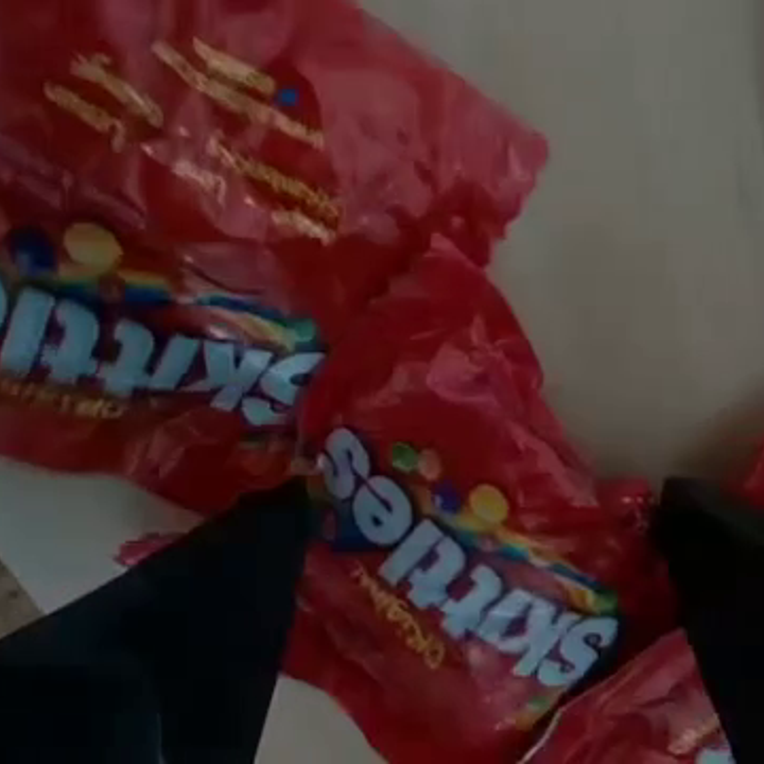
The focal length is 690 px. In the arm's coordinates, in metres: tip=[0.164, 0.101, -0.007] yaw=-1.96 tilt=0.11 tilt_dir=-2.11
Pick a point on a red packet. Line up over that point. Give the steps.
Red packet: pixel (79, 202)
Where the gripper would land: (469, 503)
Offset right in the image ≈ -0.051 m
Offset up in the image ≈ 0.047 m
Image right, in the arm's axes = (cos(yaw), sin(yaw)) = (cos(-1.96), sin(-1.96)) = (-0.379, -0.925)
Image up, in the arm's axes = (-sin(yaw), cos(yaw)) = (0.925, -0.379)
Move = offset right * image right + offset up * image up = -0.051 * (-0.379, -0.925) + 0.047 * (0.925, -0.379) = (0.063, 0.029) m
Goal = tip + move = (0.164, 0.101) + (0.063, 0.029) = (0.227, 0.130) m
Distance to move = sqrt(0.063^2 + 0.029^2) = 0.069 m
Lined up before the move (within 0.02 m)? 0.069 >= 0.02, so no
